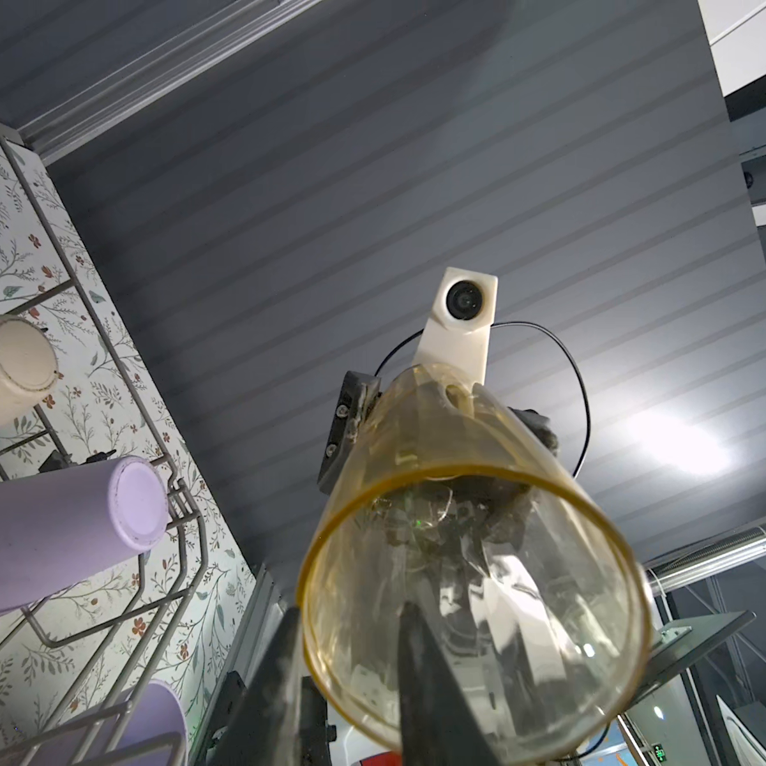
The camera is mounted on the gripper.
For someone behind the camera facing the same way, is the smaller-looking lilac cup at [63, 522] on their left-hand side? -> yes
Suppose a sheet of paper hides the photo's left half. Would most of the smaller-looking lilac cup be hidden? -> yes
